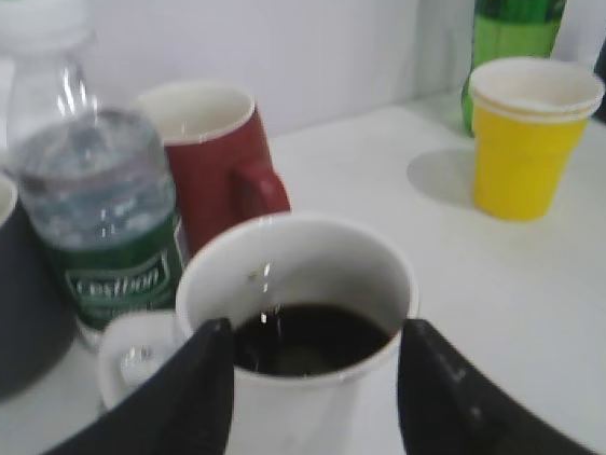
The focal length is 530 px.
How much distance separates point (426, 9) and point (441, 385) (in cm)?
41.1

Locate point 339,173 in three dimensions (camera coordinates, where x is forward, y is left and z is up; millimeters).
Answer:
(390, -27, 40)

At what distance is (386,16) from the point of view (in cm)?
42.6

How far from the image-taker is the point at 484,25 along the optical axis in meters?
0.37

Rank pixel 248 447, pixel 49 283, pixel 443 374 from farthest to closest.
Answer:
pixel 49 283 → pixel 248 447 → pixel 443 374

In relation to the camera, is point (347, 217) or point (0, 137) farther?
point (347, 217)

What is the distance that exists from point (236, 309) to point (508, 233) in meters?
0.19

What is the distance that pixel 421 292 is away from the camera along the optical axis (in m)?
0.29

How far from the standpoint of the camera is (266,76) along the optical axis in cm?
41.5

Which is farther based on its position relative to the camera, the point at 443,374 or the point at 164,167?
the point at 164,167

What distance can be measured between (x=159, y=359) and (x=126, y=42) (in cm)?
26.0

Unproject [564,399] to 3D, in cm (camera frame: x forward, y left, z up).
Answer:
(23.5, -11.4, -7.5)

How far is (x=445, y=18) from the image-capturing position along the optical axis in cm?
44.8

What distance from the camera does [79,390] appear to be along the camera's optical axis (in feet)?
0.82

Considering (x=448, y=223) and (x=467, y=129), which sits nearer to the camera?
(x=448, y=223)

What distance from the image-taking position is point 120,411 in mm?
81

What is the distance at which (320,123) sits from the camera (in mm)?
454

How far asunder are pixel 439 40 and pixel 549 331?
0.942ft

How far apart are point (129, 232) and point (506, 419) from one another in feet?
0.56

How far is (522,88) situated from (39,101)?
0.28 meters

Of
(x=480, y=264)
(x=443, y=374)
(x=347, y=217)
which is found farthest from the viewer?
(x=347, y=217)

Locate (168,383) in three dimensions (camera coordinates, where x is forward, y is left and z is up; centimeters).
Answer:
(8.9, 2.2, -2.6)

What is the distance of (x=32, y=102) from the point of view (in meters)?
0.20
